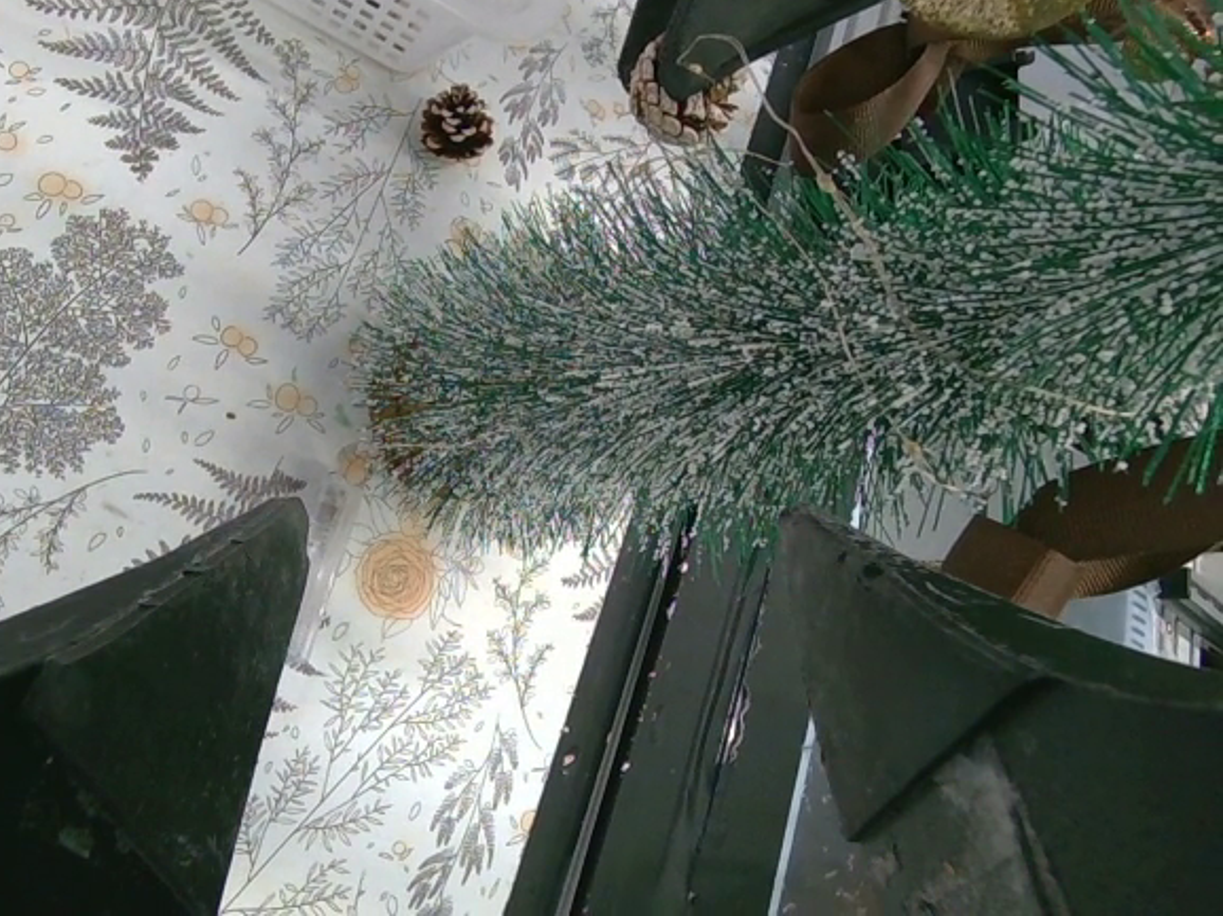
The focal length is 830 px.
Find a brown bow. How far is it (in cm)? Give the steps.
Position in the image: (1126, 529)
Opposite edges: (1067, 485), (1106, 593)
Apparent size = √((1106 − 1067)² + (593 − 485)²) = 115 px
True size ≈ 2.2 cm
Distance from the camera = focal length × true size / apparent size = 830 × 2.2 / 115 = 15.9 cm
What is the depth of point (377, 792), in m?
0.370
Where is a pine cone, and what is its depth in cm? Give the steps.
Position in the image: (458, 132)
Opposite edges: (457, 85), (457, 159)
Apparent size = 159 − 85 = 74 px
True size ≈ 3.6 cm
Distance from the camera = focal length × true size / apparent size = 830 × 3.6 / 74 = 40.4 cm
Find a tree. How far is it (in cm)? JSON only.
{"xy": [669, 343], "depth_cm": 20.3}
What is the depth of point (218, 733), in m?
0.111
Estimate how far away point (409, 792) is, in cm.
37.7
